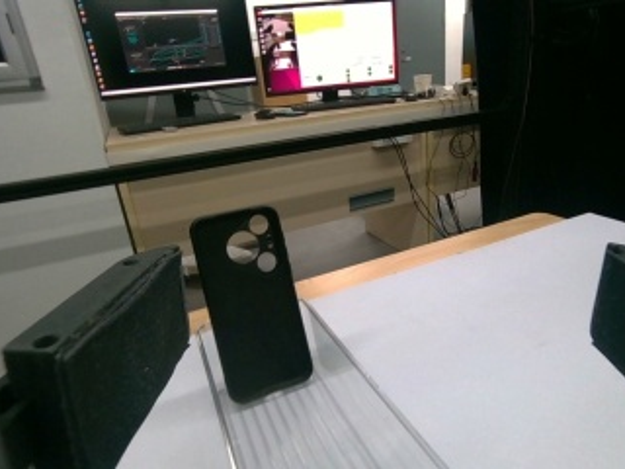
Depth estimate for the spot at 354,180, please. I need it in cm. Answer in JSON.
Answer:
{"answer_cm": 168.5}
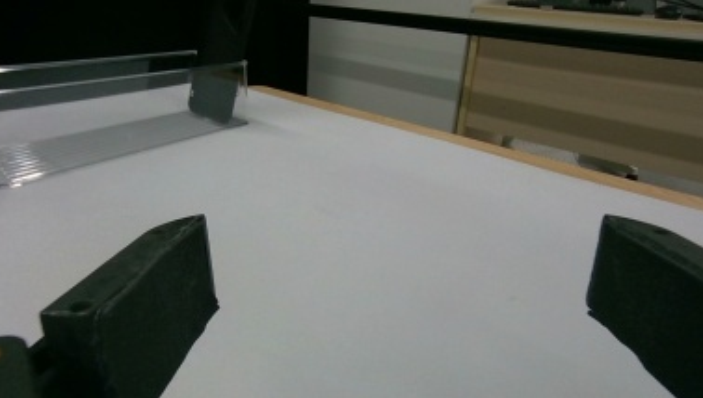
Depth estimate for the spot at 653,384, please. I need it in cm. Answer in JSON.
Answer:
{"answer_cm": 18.1}
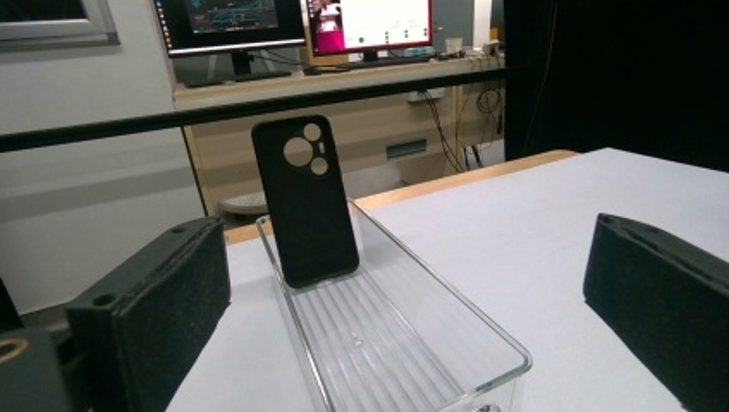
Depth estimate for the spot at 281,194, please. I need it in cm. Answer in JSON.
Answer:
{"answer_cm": 36.4}
